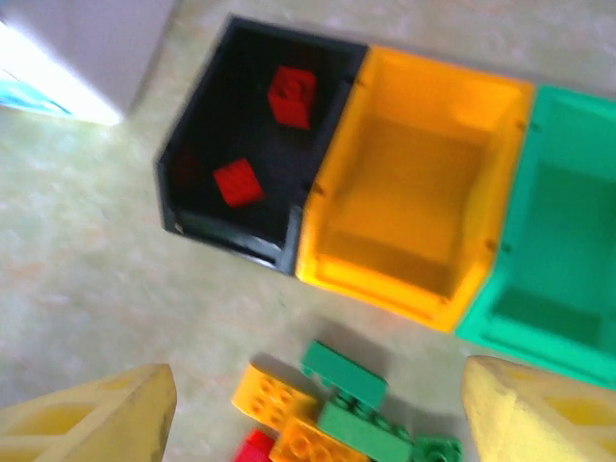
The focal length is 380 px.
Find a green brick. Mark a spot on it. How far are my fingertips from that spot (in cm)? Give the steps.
Where the fingertips would meet: pixel (317, 378), depth: about 9.3 cm
Green brick: pixel (334, 368), depth: about 27.0 cm
Forward = object depth - fingertip depth = 27.0 - 9.3 = 17.7 cm
Right of the fingertips: about 1.5 cm
Down from the fingertips: about 6.2 cm
Distance = sqrt(forward^2 + right^2 + down^2) = sqrt(17.7^2 + 1.5^2 + 6.2^2) = 18.8 cm
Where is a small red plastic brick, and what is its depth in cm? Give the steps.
Position in the image: (292, 91)
Opposite edges: (286, 125), (295, 69)
Apparent size = sqrt((295 - 286)^2 + (125 - 69)^2) = 57 px
Real size: about 4.9 cm
Distance = focal length * real size / apparent size = 380 * 4.9 / 57 = 32.7 cm
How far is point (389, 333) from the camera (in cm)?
30.1
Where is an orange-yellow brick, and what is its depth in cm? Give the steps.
Position in the image: (264, 398)
Opposite edges: (263, 423), (284, 383)
Apparent size = sqrt((284 - 263)^2 + (423 - 383)^2) = 45 px
Real size: about 3.2 cm
Distance = focal length * real size / apparent size = 380 * 3.2 / 45 = 27.0 cm
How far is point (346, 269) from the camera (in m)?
0.27
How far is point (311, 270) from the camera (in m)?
0.28
